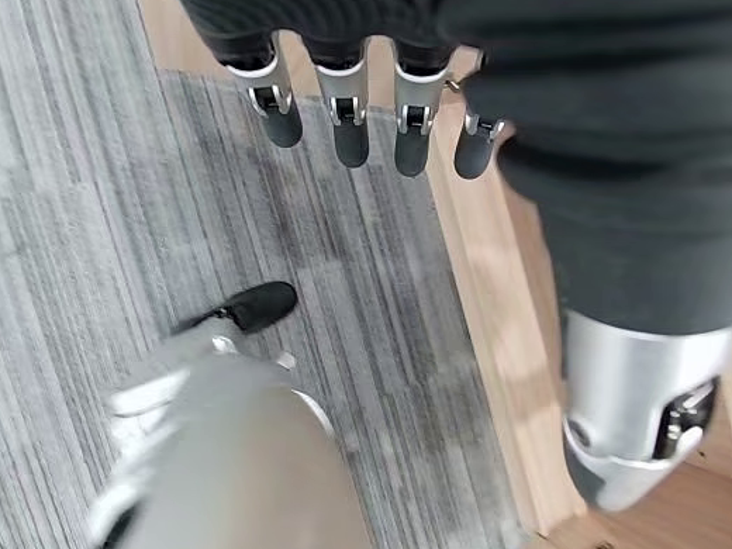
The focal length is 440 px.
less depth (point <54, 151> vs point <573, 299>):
Point <573, 299>.
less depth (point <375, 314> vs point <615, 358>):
Point <615, 358>.
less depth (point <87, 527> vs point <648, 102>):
Point <648, 102>.
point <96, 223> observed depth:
619 millimeters.
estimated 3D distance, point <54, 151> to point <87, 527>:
503 millimeters.
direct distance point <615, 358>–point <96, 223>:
691 millimeters.
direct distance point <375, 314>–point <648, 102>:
710 millimeters.
